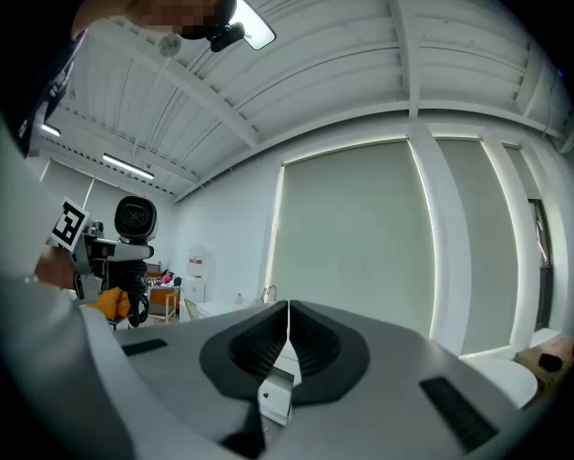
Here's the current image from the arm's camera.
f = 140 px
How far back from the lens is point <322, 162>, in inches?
Point <322, 162> sits about 63.6 inches away.
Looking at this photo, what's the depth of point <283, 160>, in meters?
I'd estimate 1.848 meters.
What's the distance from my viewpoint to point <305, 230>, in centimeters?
Around 149.9 centimeters.
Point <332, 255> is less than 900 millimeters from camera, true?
No.
